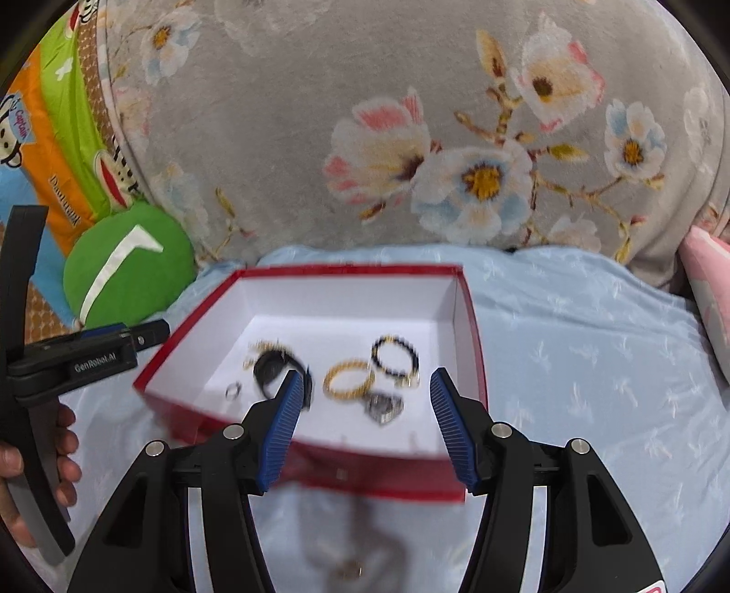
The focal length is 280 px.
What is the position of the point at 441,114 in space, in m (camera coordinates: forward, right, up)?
(0.334, 0.109, 0.280)

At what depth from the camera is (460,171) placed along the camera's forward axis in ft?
1.30

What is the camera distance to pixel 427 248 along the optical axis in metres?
0.47

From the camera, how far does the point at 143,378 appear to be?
8.79 inches

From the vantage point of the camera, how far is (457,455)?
78 millimetres

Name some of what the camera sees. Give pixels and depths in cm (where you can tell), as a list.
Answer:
- gold chain bracelet (347, 386)
- black bead bracelet (395, 356)
- box (342, 465): 17.5 cm
- silver ring (234, 390)
- black watch (269, 367): 31.0 cm

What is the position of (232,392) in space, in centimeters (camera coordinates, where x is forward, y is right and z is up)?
(31.3, -16.6, -10.7)

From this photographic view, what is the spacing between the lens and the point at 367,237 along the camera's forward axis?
1.700ft

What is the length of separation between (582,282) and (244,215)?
24.84 inches

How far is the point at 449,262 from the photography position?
431mm

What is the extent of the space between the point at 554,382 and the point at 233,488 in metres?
0.34

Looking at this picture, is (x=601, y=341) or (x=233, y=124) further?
(x=233, y=124)

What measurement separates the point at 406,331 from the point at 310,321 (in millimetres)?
145

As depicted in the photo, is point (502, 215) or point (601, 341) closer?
point (601, 341)

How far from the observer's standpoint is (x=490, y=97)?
295 millimetres

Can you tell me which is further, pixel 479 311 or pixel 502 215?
pixel 502 215

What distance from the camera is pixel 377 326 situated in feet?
1.29

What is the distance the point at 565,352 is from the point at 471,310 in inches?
6.99
